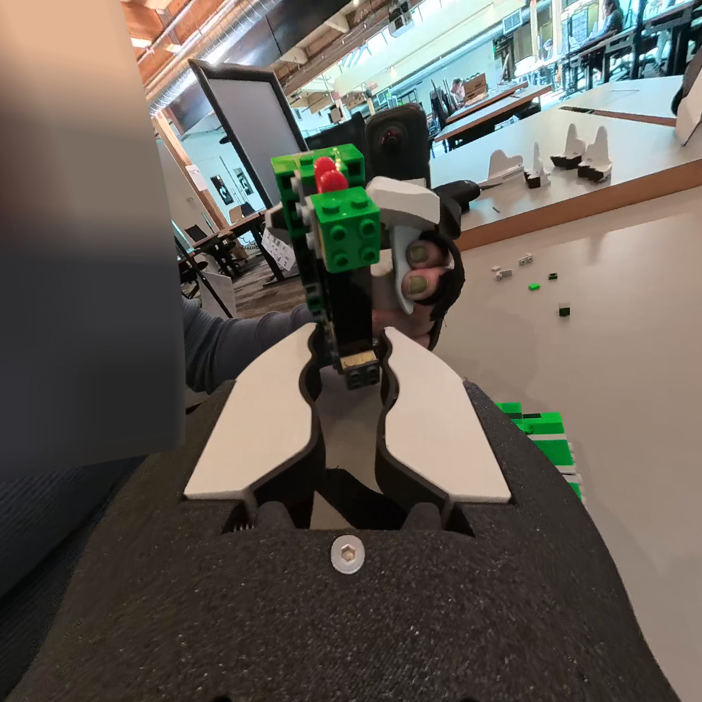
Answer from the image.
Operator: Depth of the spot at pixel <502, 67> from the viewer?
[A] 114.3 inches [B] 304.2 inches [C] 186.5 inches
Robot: C
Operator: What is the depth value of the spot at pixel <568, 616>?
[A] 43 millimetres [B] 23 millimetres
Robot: A
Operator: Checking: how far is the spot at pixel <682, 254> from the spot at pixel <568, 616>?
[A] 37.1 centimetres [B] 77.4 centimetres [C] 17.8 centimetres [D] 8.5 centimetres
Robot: A
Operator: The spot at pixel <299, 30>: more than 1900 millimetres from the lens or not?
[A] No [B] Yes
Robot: B
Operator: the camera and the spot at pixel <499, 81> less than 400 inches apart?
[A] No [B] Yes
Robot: B
